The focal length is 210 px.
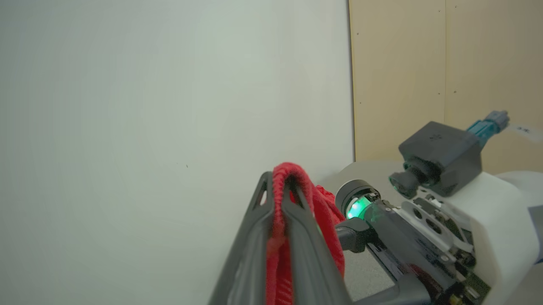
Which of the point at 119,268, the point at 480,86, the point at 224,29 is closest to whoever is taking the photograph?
the point at 119,268

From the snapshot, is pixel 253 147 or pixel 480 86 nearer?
pixel 253 147

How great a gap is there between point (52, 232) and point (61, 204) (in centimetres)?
5.6

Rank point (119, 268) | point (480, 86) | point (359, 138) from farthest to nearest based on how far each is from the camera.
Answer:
point (359, 138), point (480, 86), point (119, 268)

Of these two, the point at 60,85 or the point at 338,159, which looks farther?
the point at 338,159

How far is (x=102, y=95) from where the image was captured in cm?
44.8

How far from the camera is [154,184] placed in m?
0.538

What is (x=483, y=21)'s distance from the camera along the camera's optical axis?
848 millimetres

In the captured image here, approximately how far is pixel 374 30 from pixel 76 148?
138.1 cm

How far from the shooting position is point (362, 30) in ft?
3.719

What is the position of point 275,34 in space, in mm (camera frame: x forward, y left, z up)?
(887, -19, 552)

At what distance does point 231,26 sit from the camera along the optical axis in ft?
2.329

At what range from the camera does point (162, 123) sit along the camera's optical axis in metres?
0.549

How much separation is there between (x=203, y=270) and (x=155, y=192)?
0.990 feet

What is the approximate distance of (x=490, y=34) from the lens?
852 millimetres

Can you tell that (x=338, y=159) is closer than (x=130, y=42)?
No

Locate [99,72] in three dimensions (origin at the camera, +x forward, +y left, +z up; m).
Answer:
(0.442, 0.381, 0.199)

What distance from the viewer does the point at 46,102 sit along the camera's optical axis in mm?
378

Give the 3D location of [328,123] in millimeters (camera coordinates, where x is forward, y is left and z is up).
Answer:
(1271, -350, 234)

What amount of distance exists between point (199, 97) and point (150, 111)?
15.2 cm

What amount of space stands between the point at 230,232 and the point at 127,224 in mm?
325

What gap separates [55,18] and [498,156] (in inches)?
72.73

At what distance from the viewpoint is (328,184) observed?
1.224 metres
